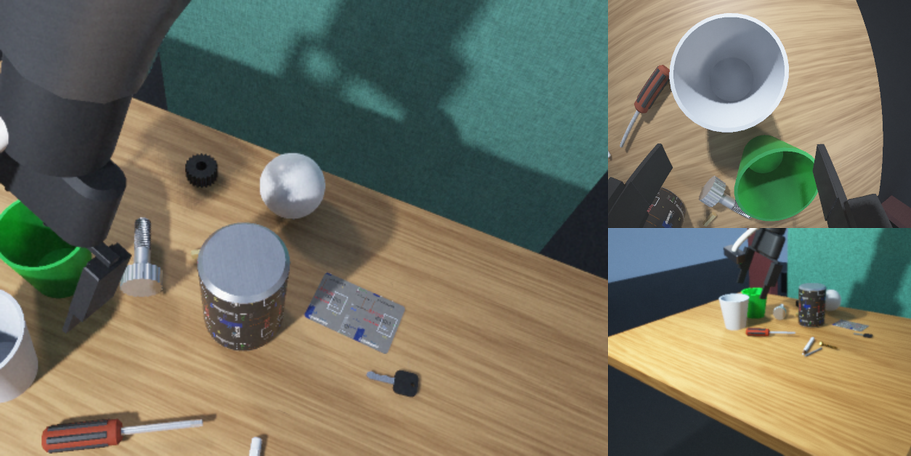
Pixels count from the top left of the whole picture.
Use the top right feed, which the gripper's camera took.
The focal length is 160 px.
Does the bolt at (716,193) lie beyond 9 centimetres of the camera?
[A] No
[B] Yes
[B]
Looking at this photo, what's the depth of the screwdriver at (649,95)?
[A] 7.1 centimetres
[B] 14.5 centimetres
[B]
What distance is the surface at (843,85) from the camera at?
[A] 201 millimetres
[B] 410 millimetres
[A]
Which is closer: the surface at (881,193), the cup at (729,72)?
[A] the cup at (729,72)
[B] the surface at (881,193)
[A]
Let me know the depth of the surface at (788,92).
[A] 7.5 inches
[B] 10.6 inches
[A]
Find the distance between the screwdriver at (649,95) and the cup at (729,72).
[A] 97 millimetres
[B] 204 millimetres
[A]
